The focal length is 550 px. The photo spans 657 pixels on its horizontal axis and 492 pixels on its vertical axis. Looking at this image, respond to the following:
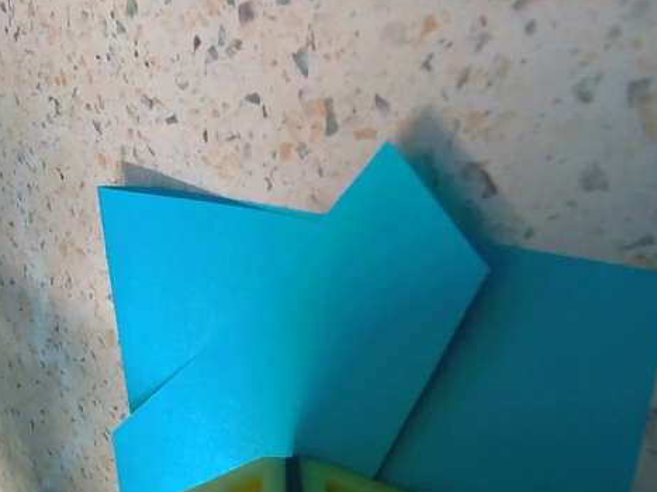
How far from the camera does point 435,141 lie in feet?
0.21

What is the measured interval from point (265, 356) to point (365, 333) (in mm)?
21

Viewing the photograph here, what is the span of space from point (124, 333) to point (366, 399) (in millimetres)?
64

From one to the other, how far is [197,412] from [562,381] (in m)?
0.07

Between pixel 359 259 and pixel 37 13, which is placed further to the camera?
pixel 37 13

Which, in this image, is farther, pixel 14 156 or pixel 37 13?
pixel 14 156

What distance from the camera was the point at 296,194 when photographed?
0.08 m

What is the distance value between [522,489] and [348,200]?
41 mm

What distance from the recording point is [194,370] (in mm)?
102

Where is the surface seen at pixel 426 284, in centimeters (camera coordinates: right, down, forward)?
(1.2, 0.5, 6.7)

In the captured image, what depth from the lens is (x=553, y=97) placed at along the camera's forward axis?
0.06 metres

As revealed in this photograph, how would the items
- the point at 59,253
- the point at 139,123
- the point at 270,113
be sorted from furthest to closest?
the point at 59,253, the point at 139,123, the point at 270,113

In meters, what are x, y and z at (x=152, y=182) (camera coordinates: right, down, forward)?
(-0.033, -0.012, 0.102)

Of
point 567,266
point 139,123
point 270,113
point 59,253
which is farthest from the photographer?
point 59,253

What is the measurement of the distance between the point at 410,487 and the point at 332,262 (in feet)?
0.11

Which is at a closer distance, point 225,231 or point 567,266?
point 567,266

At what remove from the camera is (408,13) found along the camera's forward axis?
0.210ft

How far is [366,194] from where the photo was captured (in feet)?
0.23

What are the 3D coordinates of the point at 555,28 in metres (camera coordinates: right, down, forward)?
(0.021, -0.020, 0.055)

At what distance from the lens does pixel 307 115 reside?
0.08 metres

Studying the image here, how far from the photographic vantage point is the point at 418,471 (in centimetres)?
7.5

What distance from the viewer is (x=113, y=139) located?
0.355ft
